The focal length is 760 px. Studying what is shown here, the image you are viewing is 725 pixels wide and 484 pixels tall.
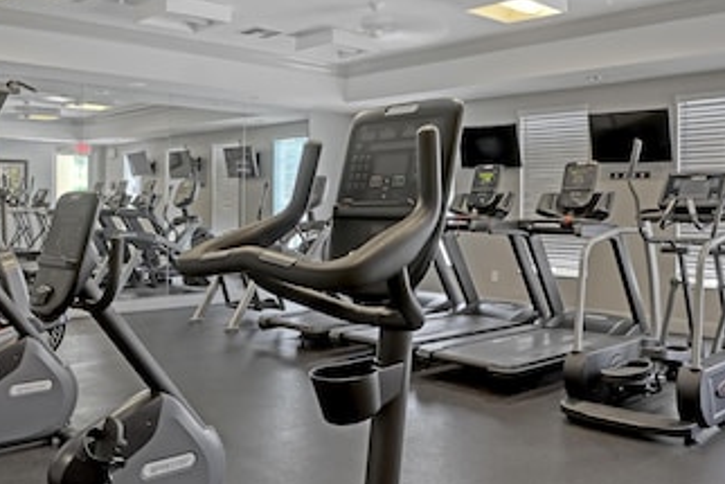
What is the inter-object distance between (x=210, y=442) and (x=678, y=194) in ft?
11.8

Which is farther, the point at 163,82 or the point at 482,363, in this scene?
the point at 163,82

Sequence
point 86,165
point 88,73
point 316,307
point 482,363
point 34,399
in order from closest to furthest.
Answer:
point 316,307
point 34,399
point 482,363
point 88,73
point 86,165

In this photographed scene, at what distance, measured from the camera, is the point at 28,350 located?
382 centimetres

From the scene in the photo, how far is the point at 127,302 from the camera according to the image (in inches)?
351

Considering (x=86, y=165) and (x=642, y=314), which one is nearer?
(x=642, y=314)

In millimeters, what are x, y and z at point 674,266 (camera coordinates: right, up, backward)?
(3070, -235, -7438)

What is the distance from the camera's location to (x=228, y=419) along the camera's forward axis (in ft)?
15.3

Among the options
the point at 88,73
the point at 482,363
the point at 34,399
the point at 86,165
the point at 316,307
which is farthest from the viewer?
the point at 86,165

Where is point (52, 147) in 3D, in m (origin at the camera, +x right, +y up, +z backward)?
(-3.51, 1.09, -8.70)

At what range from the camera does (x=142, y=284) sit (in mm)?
9470

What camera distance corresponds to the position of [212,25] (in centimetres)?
705

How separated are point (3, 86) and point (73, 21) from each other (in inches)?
48.3

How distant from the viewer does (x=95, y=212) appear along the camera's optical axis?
9.63ft

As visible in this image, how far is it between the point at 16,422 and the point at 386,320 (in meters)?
3.05

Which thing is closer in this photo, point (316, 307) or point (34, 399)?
point (316, 307)

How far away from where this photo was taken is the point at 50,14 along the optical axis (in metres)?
6.72

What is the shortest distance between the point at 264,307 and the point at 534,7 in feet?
14.5

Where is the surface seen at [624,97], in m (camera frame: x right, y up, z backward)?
(2.75, 1.51, -7.81)

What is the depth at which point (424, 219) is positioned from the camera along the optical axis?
1.40 meters

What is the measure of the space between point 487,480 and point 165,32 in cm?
554

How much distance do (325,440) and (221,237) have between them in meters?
2.78

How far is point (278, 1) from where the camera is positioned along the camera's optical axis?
6.33m
